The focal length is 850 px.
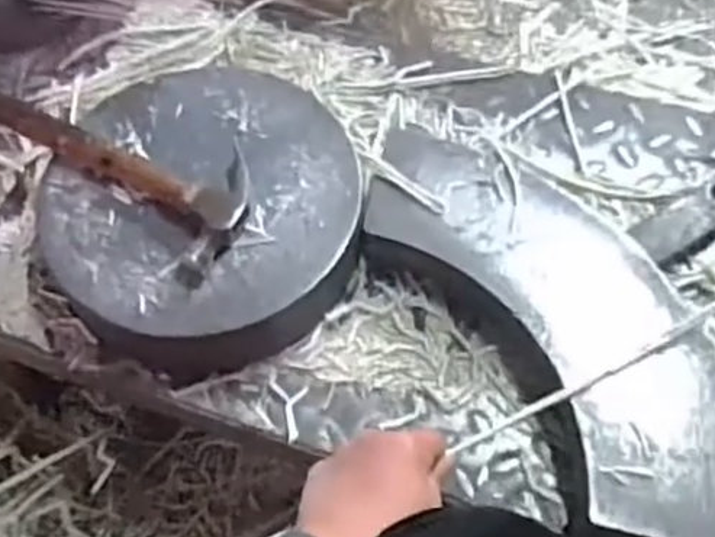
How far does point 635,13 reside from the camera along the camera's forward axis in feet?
3.643

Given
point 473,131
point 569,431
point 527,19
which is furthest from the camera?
point 527,19

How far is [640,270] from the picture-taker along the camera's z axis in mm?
652

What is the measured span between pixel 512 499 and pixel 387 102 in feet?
1.230

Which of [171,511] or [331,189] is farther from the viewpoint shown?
[171,511]

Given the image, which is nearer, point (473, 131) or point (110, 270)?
point (110, 270)

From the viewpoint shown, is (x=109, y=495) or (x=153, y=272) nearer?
(x=153, y=272)

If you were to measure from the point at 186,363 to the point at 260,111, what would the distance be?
0.220 m

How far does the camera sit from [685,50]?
1082mm

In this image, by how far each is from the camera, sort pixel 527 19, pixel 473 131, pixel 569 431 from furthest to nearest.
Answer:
pixel 527 19, pixel 473 131, pixel 569 431

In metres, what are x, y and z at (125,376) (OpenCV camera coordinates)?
(-0.186, 0.086, 0.672)

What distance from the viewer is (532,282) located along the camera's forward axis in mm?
656

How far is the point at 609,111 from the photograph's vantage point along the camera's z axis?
30.44 inches

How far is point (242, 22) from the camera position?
84.0 centimetres

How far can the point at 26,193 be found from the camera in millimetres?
744

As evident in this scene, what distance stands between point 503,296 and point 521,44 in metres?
0.544

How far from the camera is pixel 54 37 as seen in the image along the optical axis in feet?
3.689

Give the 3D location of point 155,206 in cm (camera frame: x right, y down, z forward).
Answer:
(-15.9, -4.9, 66.4)

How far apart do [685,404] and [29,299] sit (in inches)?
20.12

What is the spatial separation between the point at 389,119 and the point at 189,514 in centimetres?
41.7

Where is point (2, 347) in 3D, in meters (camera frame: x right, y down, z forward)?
(-0.290, 0.064, 0.682)

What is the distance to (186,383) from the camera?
25.87 inches

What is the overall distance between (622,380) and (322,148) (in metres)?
0.291
